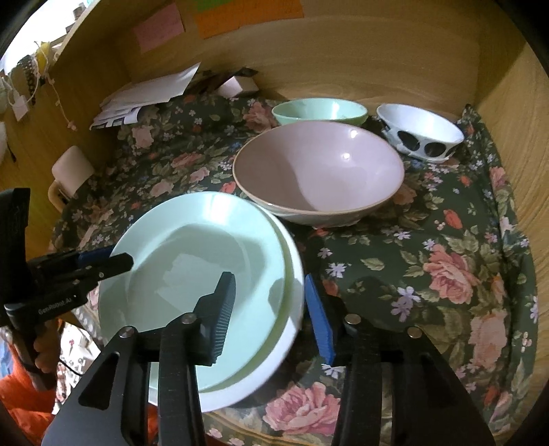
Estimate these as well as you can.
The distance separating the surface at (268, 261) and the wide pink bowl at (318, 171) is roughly 5.4 inches.
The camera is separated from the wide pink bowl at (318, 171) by 9.4 inches.
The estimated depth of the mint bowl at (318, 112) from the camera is 13.0 inches.
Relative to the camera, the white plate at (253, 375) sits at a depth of 3.8 inches.
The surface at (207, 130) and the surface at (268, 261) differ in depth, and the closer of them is the surface at (268, 261).
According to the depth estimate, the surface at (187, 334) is 2.6 inches from the camera.
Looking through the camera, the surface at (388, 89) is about 10.7 inches away.
